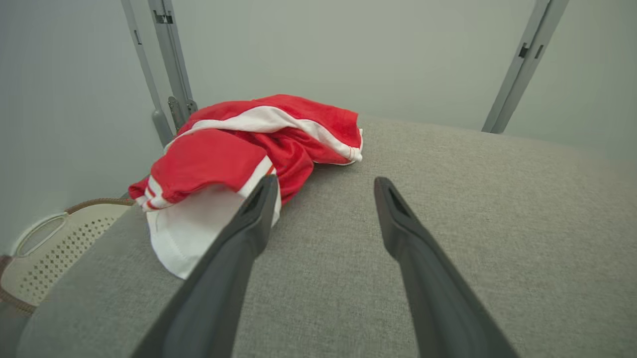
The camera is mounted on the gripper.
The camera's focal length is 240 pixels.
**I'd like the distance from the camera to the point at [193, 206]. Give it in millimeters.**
The depth is 197 mm.

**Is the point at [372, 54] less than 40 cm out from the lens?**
No.

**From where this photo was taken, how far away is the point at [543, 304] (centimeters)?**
Depth: 17.9 cm.

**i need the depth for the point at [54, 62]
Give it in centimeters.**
Looks like 47.1 cm.

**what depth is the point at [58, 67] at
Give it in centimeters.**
Estimated at 47.7 cm.

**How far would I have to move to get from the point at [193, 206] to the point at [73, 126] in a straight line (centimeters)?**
~55.6 cm

